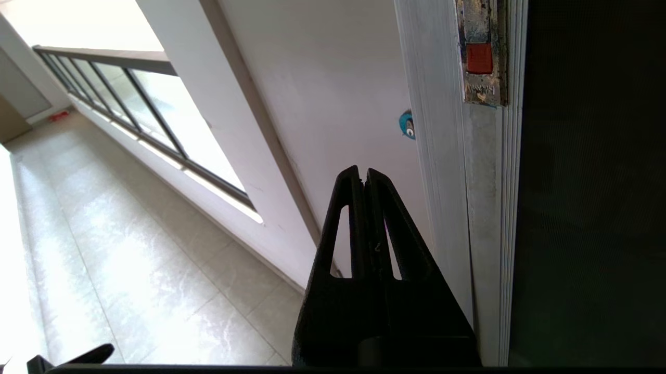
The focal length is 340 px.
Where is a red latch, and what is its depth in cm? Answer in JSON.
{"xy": [478, 57], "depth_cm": 17.5}
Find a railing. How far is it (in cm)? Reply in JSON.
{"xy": [156, 104], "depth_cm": 189.6}
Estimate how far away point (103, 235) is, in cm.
287.3
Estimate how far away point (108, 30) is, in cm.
181.6
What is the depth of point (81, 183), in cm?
380.0
